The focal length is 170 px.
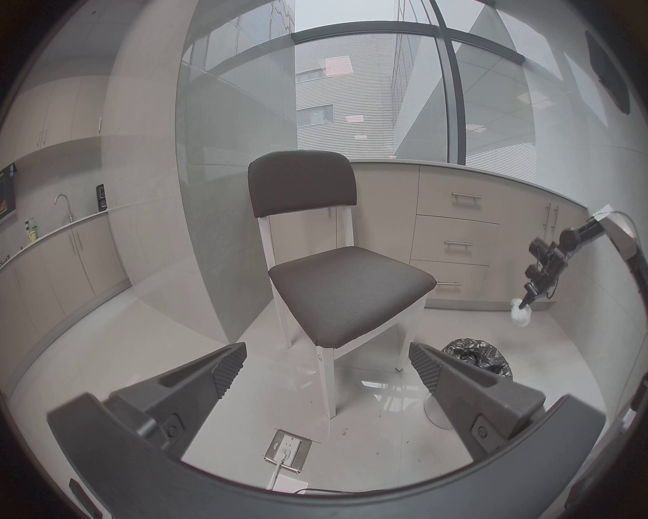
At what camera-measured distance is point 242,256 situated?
2.634 ft

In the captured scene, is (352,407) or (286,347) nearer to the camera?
(352,407)

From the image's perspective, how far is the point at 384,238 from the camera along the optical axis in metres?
0.814

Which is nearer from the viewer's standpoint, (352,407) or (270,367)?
(352,407)

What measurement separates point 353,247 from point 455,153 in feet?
3.419

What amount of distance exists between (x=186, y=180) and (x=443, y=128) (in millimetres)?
1595

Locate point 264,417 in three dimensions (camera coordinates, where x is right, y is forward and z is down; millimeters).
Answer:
(-205, 458, 543)

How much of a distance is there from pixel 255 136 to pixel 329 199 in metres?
0.586

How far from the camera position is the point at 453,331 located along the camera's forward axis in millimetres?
760

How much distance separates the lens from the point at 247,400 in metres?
0.510

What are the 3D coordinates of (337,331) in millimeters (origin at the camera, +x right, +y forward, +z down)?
(22, 289, 124)

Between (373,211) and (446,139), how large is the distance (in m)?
0.980

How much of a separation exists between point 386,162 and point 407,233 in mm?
334

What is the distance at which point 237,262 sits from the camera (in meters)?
0.775

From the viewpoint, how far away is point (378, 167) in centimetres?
69.5

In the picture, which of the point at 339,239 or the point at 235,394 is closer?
the point at 235,394

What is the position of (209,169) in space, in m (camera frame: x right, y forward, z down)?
(-0.433, 0.543, -0.340)

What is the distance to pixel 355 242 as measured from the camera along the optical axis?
864mm

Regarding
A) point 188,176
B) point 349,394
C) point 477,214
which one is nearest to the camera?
point 188,176

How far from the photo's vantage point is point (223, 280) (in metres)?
0.688

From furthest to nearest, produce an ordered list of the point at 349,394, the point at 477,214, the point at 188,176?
the point at 477,214 → the point at 349,394 → the point at 188,176

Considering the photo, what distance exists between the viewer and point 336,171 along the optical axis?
58.1 centimetres

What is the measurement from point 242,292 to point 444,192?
3.477 feet
